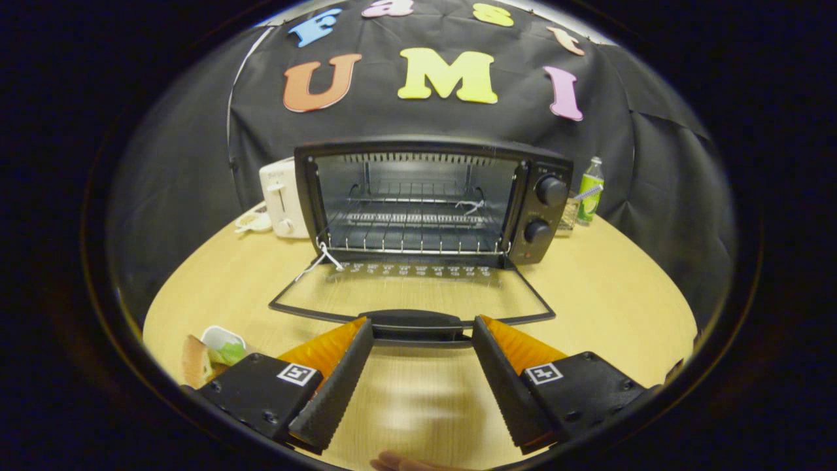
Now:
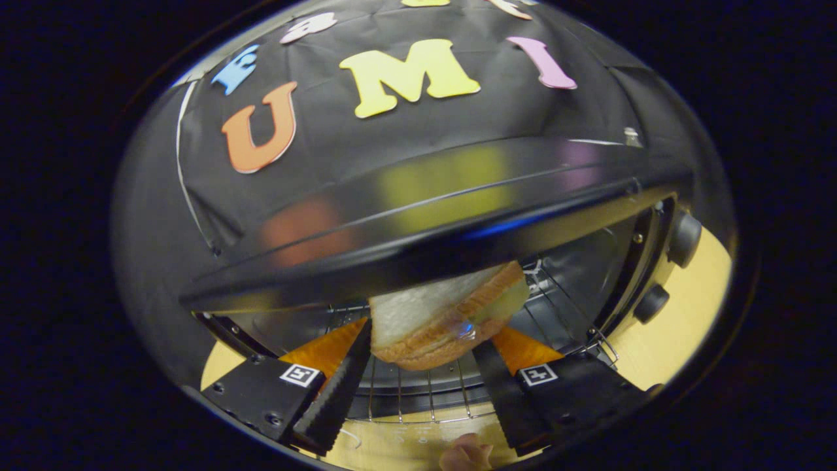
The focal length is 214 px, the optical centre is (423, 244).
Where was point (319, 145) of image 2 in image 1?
[361, 107]
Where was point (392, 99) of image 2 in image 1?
[428, 91]
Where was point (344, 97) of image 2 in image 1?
[394, 79]
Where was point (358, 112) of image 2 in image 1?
[399, 93]
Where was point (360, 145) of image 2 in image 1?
[391, 117]
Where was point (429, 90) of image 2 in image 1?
[458, 92]
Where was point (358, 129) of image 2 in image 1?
[394, 105]
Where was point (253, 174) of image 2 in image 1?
[299, 113]
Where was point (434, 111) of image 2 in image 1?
[455, 108]
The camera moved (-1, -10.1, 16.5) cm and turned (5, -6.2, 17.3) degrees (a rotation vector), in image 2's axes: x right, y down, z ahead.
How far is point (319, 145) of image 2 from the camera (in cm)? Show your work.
Match in image 1: (361, 107)
Lens distortion: too large to triangulate
Depth ≈ 46.6 cm
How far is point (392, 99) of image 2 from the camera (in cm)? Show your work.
Match in image 1: (428, 91)
Lens distortion: too large to triangulate
Depth ≈ 43.1 cm
